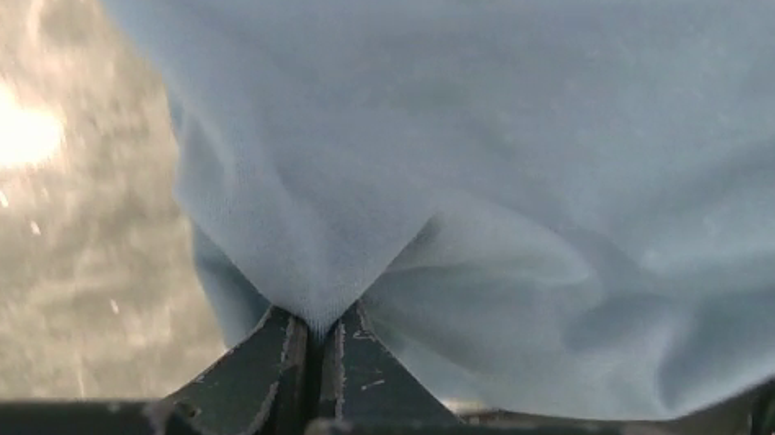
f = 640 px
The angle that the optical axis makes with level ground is 61 deg.
